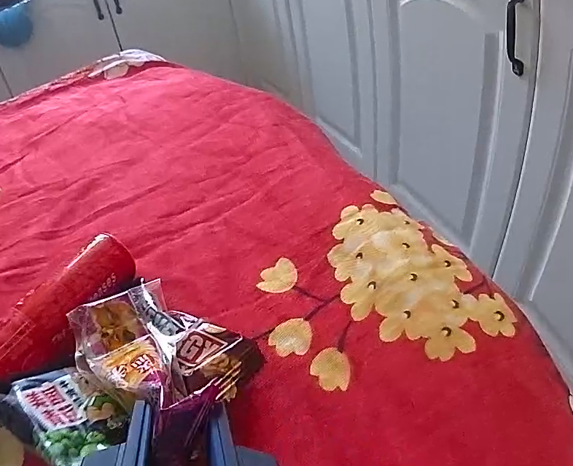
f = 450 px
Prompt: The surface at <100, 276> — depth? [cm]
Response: About 17.4 cm

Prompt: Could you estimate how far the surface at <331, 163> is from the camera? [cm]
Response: About 25.1 cm

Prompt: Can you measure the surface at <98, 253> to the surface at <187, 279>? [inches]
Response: About 1.7 in

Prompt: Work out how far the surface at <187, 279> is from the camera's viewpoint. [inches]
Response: About 7.8 in

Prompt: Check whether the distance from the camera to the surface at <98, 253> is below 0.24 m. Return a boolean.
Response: True

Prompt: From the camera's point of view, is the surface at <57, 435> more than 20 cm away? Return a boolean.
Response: False

